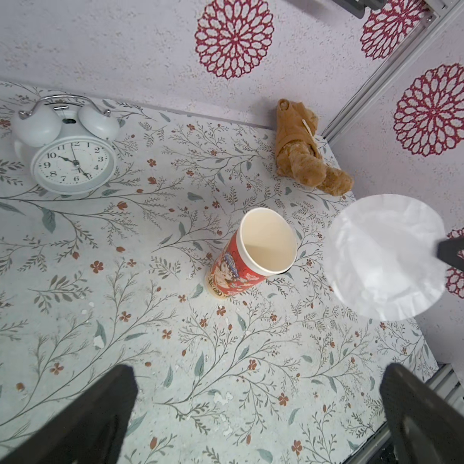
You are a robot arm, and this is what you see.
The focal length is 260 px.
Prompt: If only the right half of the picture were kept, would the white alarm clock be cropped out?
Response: Yes.

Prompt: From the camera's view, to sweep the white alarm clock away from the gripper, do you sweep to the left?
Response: Yes.

